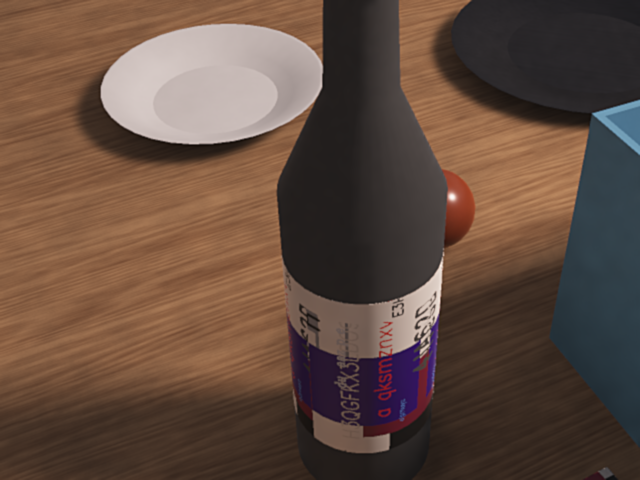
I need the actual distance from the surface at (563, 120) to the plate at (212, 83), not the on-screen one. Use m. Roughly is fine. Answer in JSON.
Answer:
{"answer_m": 0.30}
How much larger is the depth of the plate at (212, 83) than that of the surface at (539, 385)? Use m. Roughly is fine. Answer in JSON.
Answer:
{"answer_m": 0.26}
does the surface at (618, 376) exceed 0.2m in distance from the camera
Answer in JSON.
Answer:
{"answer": true}
